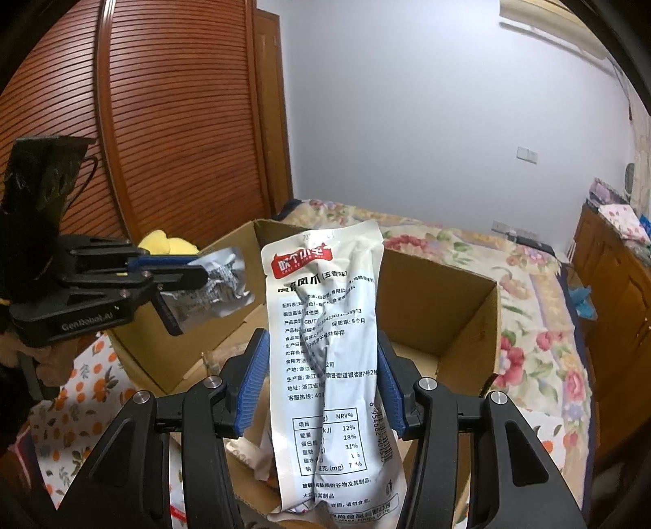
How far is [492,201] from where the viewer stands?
4.884 feet

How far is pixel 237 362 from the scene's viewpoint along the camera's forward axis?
0.089 meters

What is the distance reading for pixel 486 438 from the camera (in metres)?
0.050

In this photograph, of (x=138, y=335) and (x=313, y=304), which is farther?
(x=138, y=335)

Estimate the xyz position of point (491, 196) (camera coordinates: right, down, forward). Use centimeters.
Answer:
(127.3, -53.8, 147.5)

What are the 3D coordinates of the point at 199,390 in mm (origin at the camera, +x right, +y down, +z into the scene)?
(-40, 40, 70)

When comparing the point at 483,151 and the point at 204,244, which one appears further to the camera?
the point at 483,151

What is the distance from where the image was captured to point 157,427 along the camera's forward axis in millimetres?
56

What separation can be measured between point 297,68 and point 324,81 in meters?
0.294

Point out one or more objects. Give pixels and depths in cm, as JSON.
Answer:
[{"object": "silver packet", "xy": [223, 285], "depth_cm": 18.2}, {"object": "box", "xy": [467, 318], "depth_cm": 22.3}]

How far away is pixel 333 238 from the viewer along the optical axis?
0.496 feet

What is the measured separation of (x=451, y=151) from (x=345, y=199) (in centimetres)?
100.2

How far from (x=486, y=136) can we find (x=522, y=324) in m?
1.375

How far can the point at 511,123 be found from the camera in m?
1.097

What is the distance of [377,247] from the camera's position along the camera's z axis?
13.9 centimetres

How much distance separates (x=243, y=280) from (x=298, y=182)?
7.276ft

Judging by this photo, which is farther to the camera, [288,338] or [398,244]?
[398,244]

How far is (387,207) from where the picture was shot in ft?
6.474
